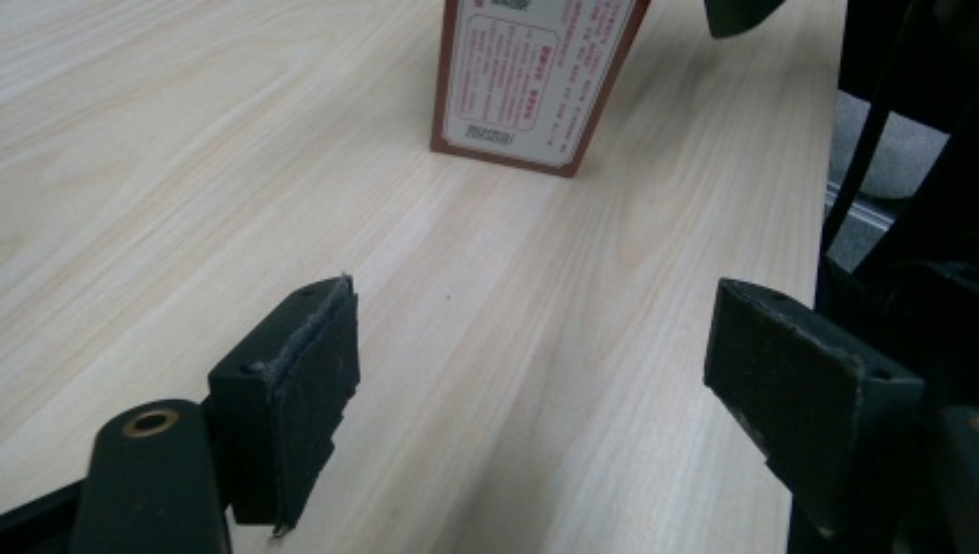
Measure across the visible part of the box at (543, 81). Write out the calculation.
Physical size ≈ 5.7 cm
Opposite edges: (440, 71), (610, 89)
Size in the image = √((610 - 440)² + (89 - 71)²) = 171 px
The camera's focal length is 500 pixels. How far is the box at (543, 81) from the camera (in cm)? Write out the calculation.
Distance from the camera = focal length · physical size / size in the image = 500 · 5.7 / 171 = 16.7 cm
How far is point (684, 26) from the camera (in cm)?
28.0
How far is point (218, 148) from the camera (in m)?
0.179
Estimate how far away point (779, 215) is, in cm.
20.6
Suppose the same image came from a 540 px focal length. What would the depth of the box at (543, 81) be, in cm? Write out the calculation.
Distance from the camera = focal length · physical size / size in the image = 540 · 5.7 / 171 = 18.0 cm
